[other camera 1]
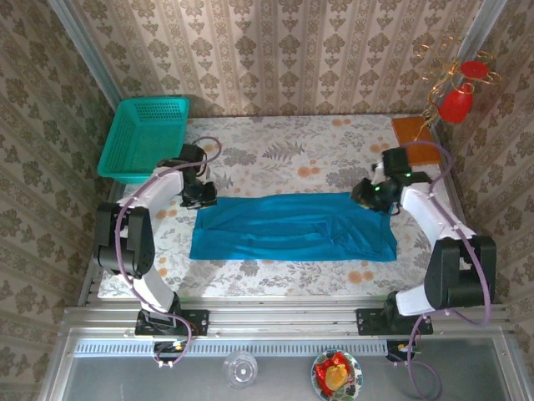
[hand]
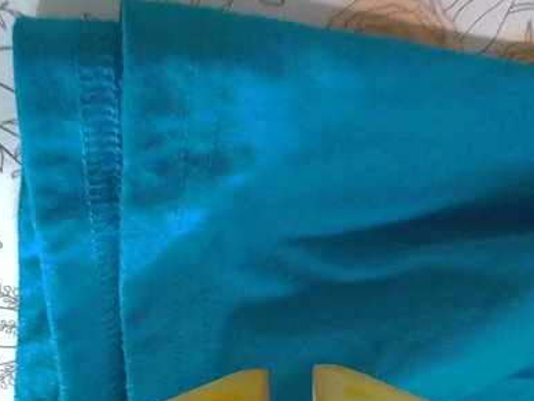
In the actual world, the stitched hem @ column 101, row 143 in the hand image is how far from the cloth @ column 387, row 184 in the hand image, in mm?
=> 72 mm
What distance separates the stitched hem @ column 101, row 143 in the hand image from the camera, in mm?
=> I'd estimate 120 mm.
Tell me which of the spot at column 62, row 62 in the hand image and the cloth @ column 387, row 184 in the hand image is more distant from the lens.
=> It would be the cloth @ column 387, row 184 in the hand image.
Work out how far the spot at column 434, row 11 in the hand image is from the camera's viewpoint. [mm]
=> Depth: 132 mm.
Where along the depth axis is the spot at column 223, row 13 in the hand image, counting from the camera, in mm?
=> The camera is 117 mm from the spot at column 223, row 13 in the hand image.
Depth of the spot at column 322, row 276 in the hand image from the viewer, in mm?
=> The depth is 143 mm.
